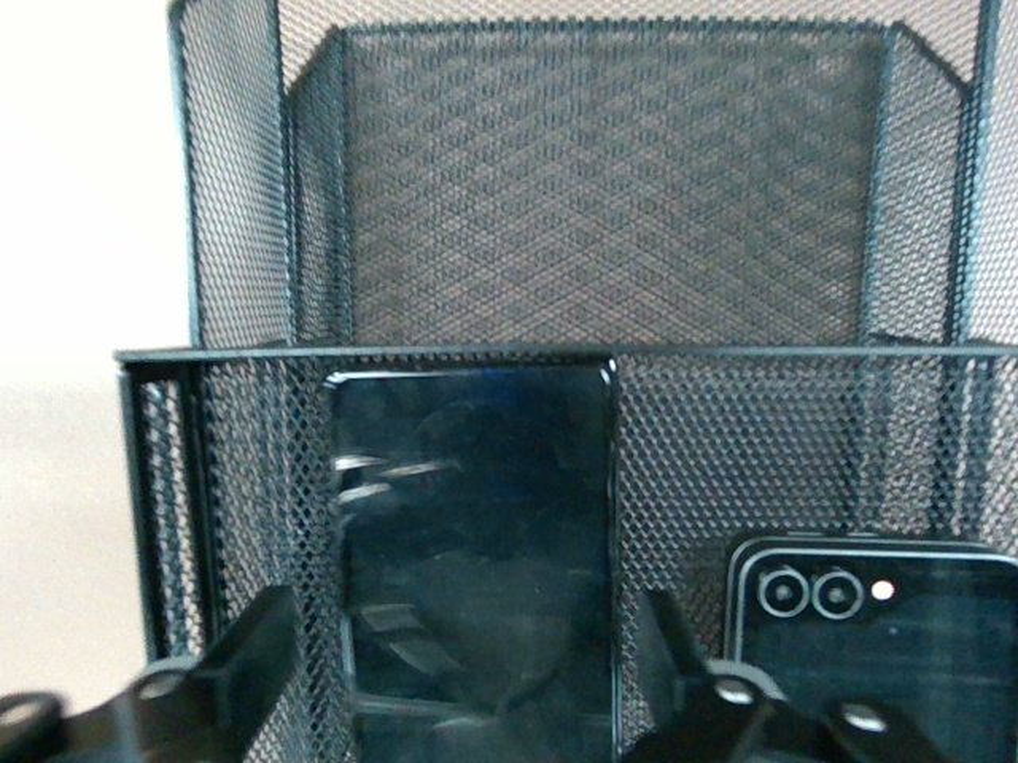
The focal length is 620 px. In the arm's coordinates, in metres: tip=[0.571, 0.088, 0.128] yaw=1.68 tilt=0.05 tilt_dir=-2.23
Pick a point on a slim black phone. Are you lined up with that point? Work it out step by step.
Slim black phone: pixel (476, 549)
Spot straight below the gripper: (472, 607)
Gap right in the image: about 0.002 m
Gap up in the image: about 0.018 m
Image right, in the arm's axes = (cos(yaw), sin(yaw)) = (cos(1.68), sin(1.68)) = (-0.109, 0.994)
Image up, in the arm's axes = (-sin(yaw), cos(yaw)) = (-0.994, -0.109)
Move = gap right * image right + gap up * image up = 0.002 * (-0.109, 0.994) + 0.018 * (-0.994, -0.109) = (-0.018, 0.000) m
New position = tip + move = (0.571, 0.088) + (-0.018, 0.000) = (0.553, 0.088) m
Length of the move = sqrt((-0.018)^2 + 0.000^2) = 0.018 m
Lined up (within 0.02 m)? 0.018 < 0.02, so yes
